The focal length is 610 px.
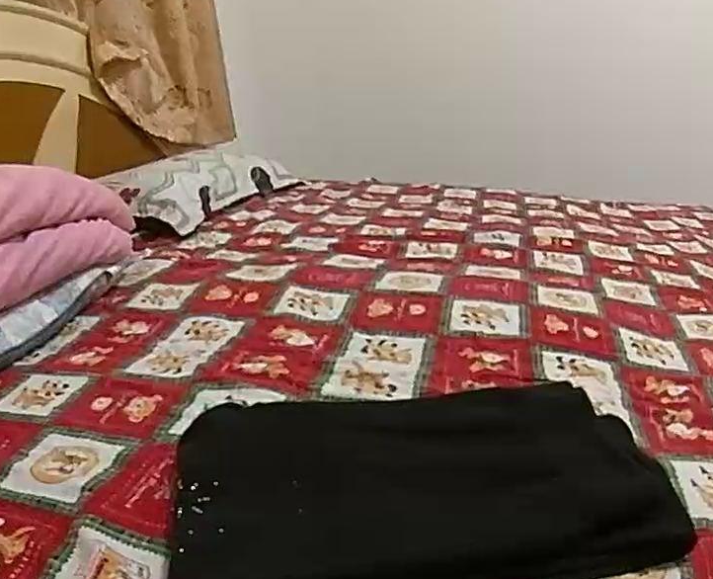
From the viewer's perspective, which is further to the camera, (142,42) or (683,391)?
(142,42)

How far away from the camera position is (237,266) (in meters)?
0.809

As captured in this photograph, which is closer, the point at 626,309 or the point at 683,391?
the point at 683,391

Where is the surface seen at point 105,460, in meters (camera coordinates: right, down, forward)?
(-0.175, 0.116, 0.381)

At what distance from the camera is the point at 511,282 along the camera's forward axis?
74.1 cm

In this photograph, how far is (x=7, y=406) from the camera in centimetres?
45.9

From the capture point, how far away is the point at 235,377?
501 millimetres

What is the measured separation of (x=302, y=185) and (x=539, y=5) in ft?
4.131

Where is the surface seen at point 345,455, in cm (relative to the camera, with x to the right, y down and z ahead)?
(-0.6, 9.9, 35.2)

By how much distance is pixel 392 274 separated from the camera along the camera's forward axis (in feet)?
2.518

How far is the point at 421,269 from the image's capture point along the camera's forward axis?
79.2 centimetres

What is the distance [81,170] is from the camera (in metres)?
1.240

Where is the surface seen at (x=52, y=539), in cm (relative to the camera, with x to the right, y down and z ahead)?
(-18.1, 14.5, 30.5)

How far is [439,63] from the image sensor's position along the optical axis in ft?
6.857

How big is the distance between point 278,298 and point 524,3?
185.1 cm

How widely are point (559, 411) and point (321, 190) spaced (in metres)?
1.089

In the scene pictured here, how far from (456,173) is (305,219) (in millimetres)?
1228

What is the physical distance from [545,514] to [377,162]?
1.994 meters

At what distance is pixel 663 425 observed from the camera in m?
0.455

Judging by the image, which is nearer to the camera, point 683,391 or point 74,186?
point 683,391

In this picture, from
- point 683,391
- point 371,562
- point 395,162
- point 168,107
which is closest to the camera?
point 371,562

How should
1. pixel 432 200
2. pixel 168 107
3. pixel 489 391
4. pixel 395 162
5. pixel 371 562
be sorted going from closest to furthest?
pixel 371 562
pixel 489 391
pixel 432 200
pixel 168 107
pixel 395 162

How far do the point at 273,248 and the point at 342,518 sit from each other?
0.646 meters
